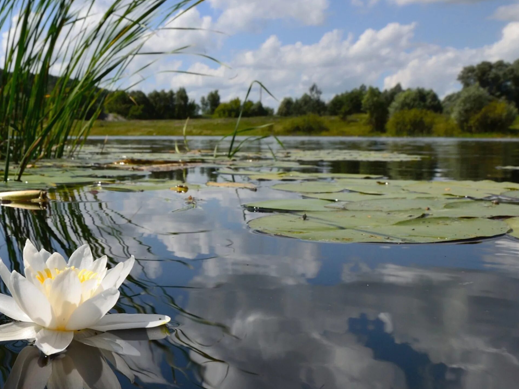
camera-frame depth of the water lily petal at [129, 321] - 15 inches
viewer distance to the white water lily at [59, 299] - 14 inches
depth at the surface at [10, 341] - 15 inches
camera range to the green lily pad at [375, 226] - 27 inches
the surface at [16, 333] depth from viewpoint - 15 inches
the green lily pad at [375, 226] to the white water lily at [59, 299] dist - 16 inches
